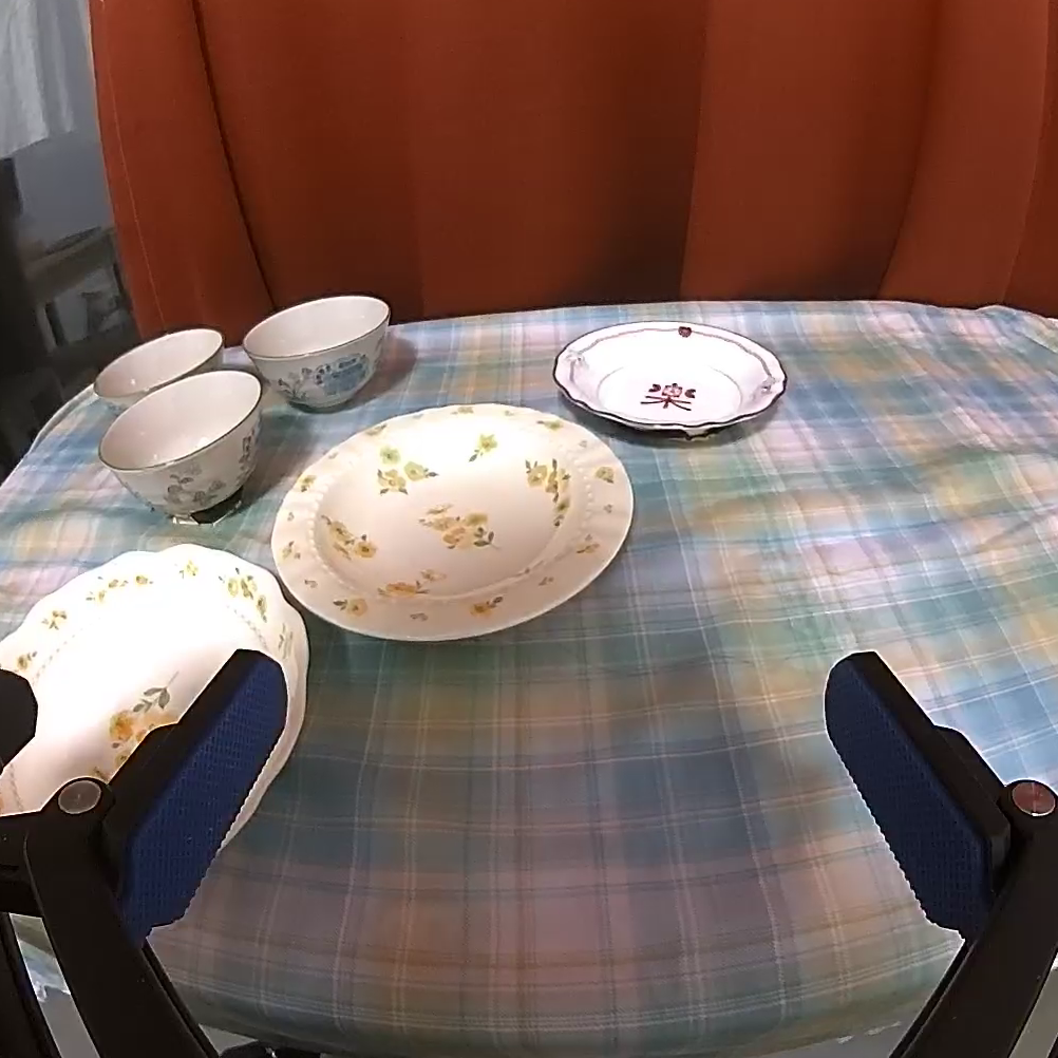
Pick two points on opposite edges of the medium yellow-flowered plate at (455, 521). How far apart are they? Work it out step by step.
True size: about 19.9 cm
Edge pixels: (275, 561), (630, 485)
Apparent size = sqrt((630 - 275)^2 + (561 - 485)^2) = 363 px
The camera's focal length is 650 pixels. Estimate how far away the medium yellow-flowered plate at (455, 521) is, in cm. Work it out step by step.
Distance from the camera = focal length * true size / apparent size = 650 * 19.9 / 363 = 35.6 cm
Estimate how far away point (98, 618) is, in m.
0.303
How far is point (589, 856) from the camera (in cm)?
22.4
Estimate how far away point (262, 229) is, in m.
0.566
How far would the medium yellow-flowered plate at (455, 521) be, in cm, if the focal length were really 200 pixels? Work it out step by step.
Distance from the camera = focal length * true size / apparent size = 200 * 19.9 / 363 = 11.0 cm
